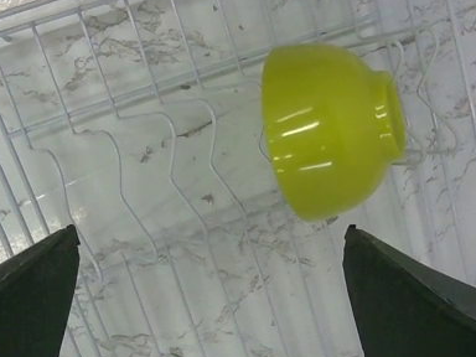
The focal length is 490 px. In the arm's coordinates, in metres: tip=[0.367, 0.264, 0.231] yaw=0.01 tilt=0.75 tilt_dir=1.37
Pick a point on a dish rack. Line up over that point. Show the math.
Dish rack: pixel (71, 72)
Spot straight below the gripper: (158, 166)
Offset right in the picture ≈ -0.058 m
Offset up in the picture ≈ 0.068 m
Picture right, in the arm's axes = (cos(yaw), sin(yaw)) = (cos(0.01), sin(0.01)) = (1.000, 0.010)
Picture up, in the arm's axes = (-sin(yaw), cos(yaw)) = (-0.010, 1.000)
Move = offset right * picture right + offset up * picture up = -0.058 * (1.000, 0.010) + 0.068 * (-0.010, 1.000) = (-0.059, 0.067) m
Goal = tip + move = (0.367, 0.264) + (-0.059, 0.067) = (0.308, 0.331) m
Length of the move = sqrt((-0.059)^2 + 0.067^2) = 0.089 m
Lined up to begin with (within 0.02 m)? 0.089 >= 0.02, so no
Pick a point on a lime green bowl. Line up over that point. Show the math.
Lime green bowl: pixel (332, 112)
Spot straight below the gripper: (158, 166)
Offset right in the picture ≈ 0.086 m
Offset up in the picture ≈ 0.039 m
Picture right, in the arm's axes = (cos(yaw), sin(yaw)) = (cos(0.01), sin(0.01)) = (1.000, 0.010)
Picture up, in the arm's axes = (-sin(yaw), cos(yaw)) = (-0.010, 1.000)
Move = offset right * picture right + offset up * picture up = 0.086 * (1.000, 0.010) + 0.039 * (-0.010, 1.000) = (0.086, 0.040) m
Goal = tip + move = (0.367, 0.264) + (0.086, 0.040) = (0.453, 0.304) m
Length of the move = sqrt(0.086^2 + 0.040^2) = 0.095 m
Lined up to begin with (within 0.02 m)? 0.095 >= 0.02, so no
